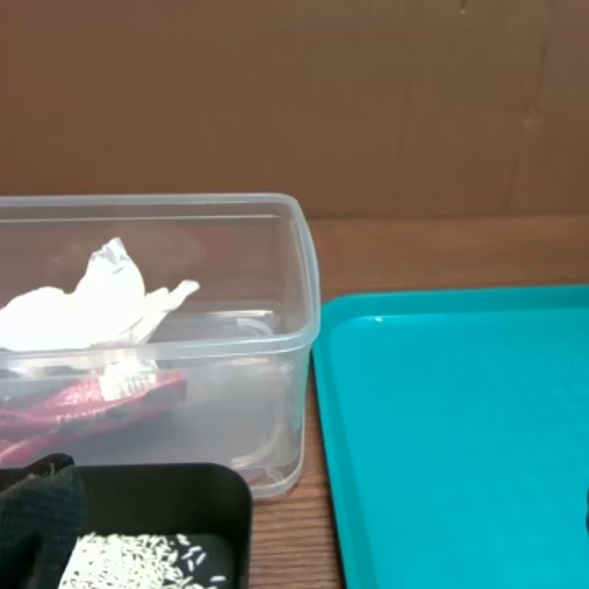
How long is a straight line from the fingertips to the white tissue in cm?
Approx. 29.3 cm

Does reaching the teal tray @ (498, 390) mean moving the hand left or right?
Right

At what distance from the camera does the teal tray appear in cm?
Approx. 37.4 cm

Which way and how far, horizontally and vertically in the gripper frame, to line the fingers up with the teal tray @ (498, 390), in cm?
11.2 cm to the right, 15.2 cm down

